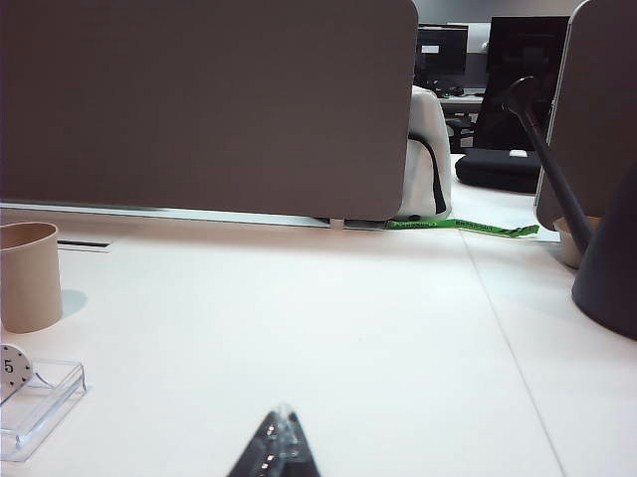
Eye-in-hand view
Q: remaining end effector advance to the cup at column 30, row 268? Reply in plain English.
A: 28.1 cm from the fingertips.
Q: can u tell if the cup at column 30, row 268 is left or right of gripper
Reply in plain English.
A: Should be left.
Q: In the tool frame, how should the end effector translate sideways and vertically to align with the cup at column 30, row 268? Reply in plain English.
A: Go 27.3 cm left and 16.7 cm down.
